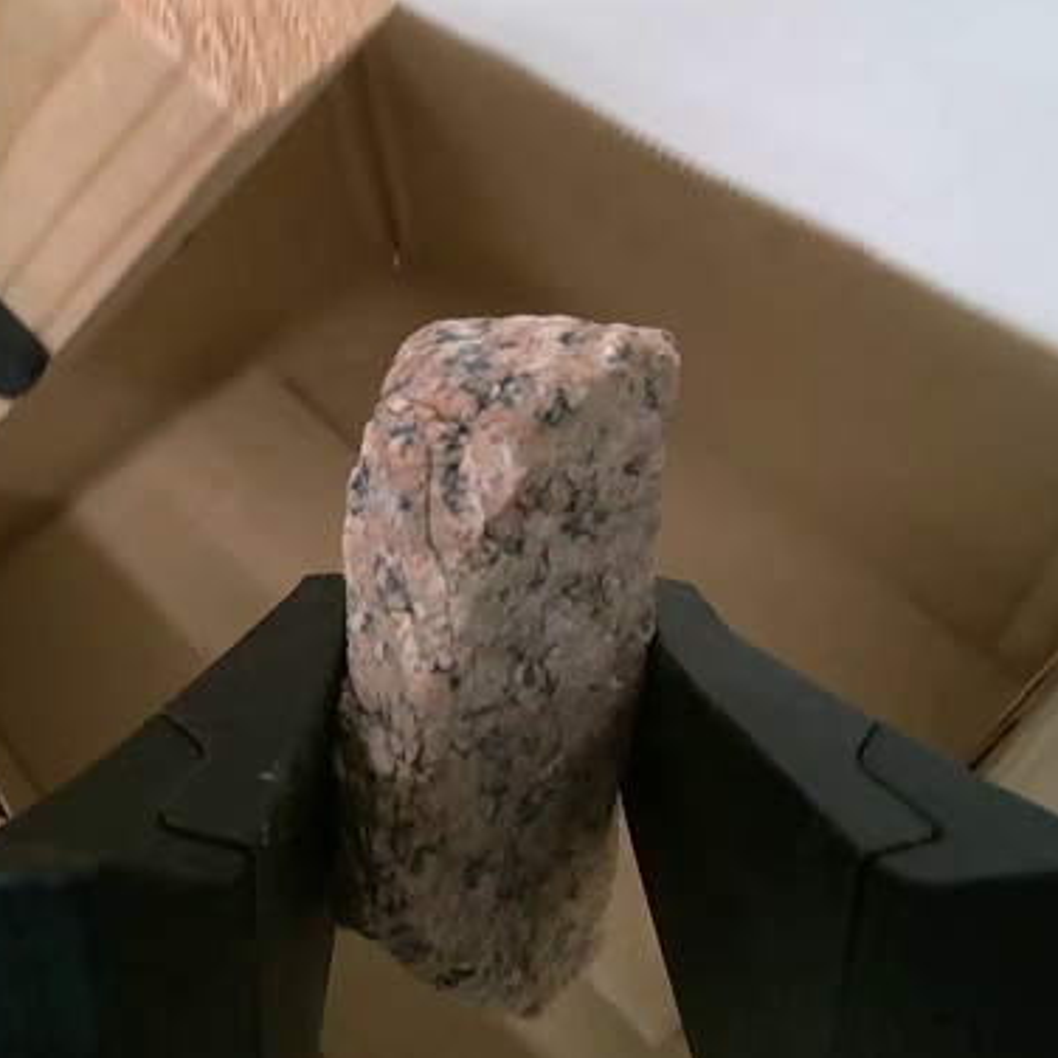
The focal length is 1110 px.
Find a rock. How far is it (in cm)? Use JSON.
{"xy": [493, 592], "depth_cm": 7.9}
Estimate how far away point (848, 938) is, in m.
0.060
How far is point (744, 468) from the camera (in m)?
0.299
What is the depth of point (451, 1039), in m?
0.237
